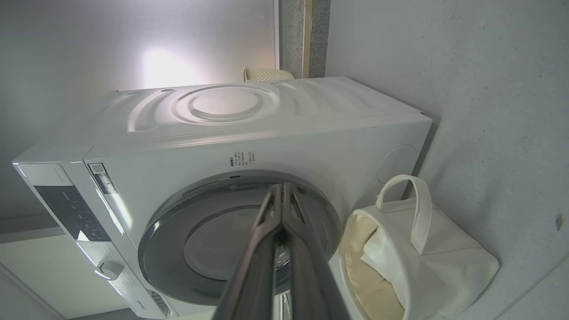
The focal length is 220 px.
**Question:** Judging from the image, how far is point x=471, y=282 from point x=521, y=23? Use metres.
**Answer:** roughly 0.440 m

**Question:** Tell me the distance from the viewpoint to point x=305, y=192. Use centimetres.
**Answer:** Approximately 44.6 cm.

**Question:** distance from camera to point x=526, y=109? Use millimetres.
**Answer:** 333 mm from the camera.

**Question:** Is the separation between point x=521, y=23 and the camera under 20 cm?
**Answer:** nope

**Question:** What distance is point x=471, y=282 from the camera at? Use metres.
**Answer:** 0.370 m from the camera.

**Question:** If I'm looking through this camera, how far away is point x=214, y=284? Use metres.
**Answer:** That's 0.625 m.

